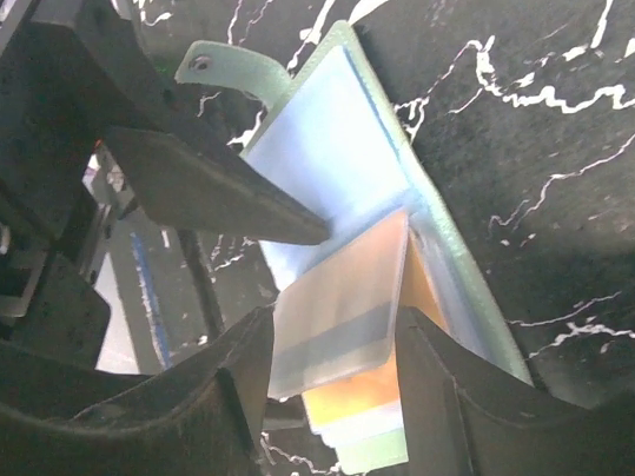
Prompt: Which is nearer to the camera, would you say: the spot at pixel (73, 159) or the spot at pixel (286, 87)?
Response: The spot at pixel (73, 159)

Prompt: The spot at pixel (209, 71) vs the spot at pixel (313, 361): is the first one nearer the camera? (yes/no)
Response: No

Prompt: Which object lies further away from the lens, the spot at pixel (205, 248) or the spot at pixel (43, 186)?
Response: The spot at pixel (205, 248)

